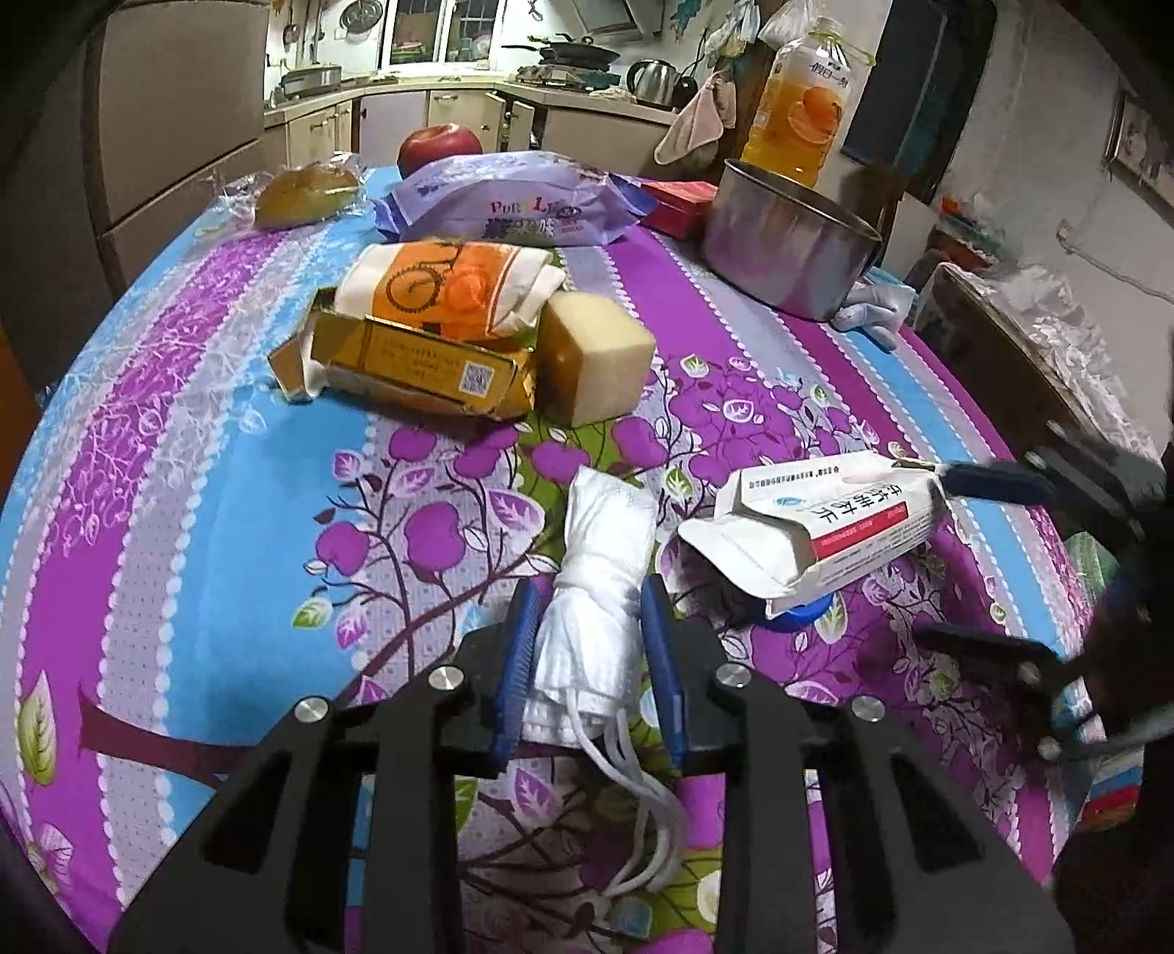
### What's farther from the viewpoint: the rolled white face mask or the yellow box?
The yellow box.

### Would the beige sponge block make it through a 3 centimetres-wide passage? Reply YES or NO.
NO.

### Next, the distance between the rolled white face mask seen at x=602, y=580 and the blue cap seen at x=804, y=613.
Approximately 7.5 centimetres.

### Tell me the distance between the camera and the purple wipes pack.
Approximately 23.7 centimetres.

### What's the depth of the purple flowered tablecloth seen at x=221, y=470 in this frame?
Approximately 13.2 centimetres.

